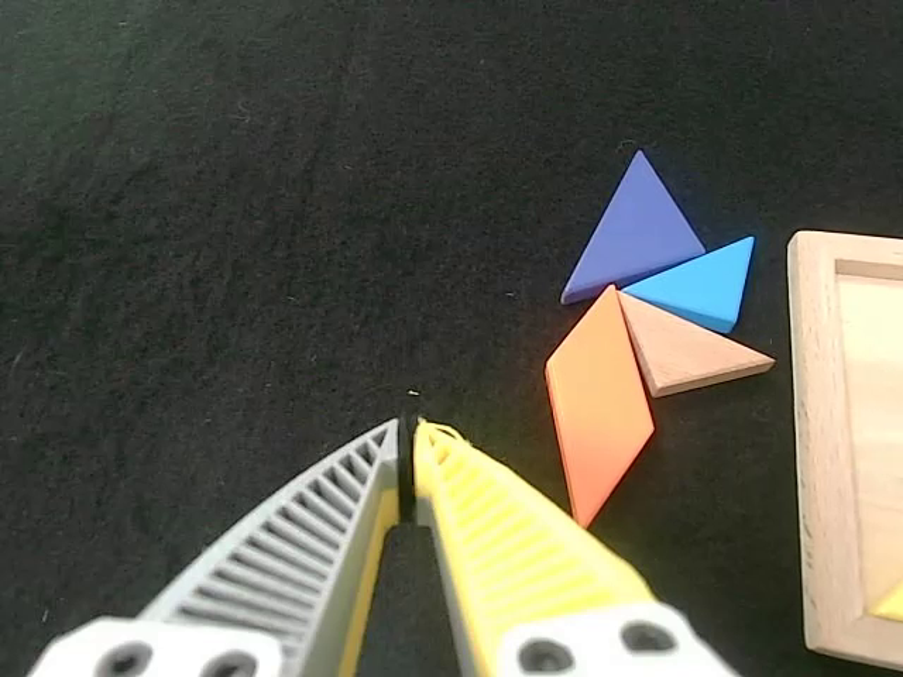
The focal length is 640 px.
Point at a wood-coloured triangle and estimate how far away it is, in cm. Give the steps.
Location: (683, 353)
Opposite edges: (668, 394), (698, 325)
Size in pixels = √((698 - 668)² + (394 - 325)²) = 75 px
True size ≈ 2.2 cm
Distance from the camera = focal length · true size / size in pixels = 640 · 2.2 / 75 = 18.8 cm
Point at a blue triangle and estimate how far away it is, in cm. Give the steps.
Location: (699, 282)
Opposite edges: (687, 261), (716, 331)
Size in pixels = √((716 - 687)² + (331 - 261)²) = 76 px
True size ≈ 2.3 cm
Distance from the camera = focal length · true size / size in pixels = 640 · 2.3 / 76 = 19.4 cm
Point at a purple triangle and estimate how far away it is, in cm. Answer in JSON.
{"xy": [637, 227], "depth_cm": 20.2}
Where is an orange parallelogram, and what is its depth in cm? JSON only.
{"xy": [600, 402], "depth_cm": 17.2}
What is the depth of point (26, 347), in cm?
20.9
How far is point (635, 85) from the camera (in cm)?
24.3
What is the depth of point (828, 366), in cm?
17.8
